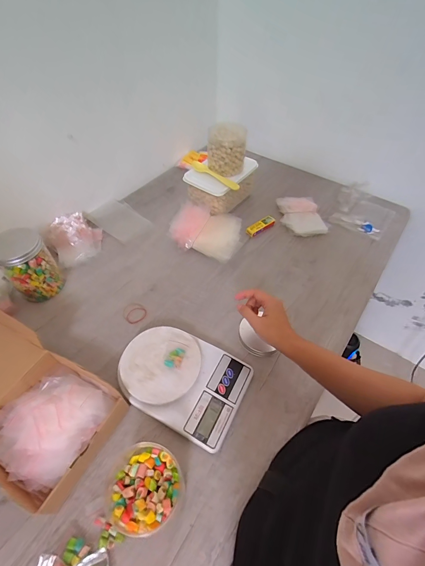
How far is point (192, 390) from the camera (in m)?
0.467
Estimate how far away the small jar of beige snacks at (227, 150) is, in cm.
73.4
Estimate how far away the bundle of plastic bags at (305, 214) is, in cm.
77.3
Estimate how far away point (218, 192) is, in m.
0.733
